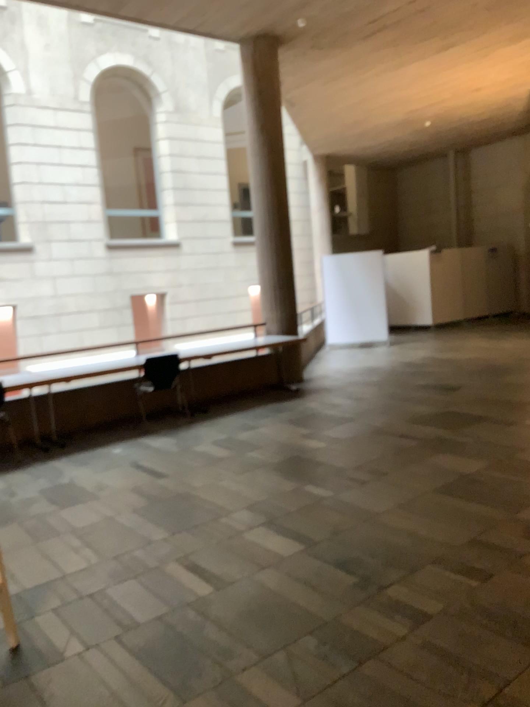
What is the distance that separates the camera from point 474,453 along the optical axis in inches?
184

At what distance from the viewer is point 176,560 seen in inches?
131

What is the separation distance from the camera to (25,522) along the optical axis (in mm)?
4066

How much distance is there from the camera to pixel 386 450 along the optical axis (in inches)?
195

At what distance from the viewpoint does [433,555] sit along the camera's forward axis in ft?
10.2

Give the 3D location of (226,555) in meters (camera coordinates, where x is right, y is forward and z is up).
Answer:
(-0.22, 3.33, -1.14)

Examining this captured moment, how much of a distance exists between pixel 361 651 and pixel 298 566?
31.4 inches

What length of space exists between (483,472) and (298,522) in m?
1.48

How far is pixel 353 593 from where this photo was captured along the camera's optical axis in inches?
111

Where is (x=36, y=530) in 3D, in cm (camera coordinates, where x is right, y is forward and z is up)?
(-151, 392, -117)

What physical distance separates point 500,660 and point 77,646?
173 centimetres

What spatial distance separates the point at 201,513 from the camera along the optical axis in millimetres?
3975

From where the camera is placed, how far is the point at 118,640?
2.59 meters

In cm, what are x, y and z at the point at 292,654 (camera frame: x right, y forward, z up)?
(11, 238, -121)

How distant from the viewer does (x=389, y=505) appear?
3832 millimetres
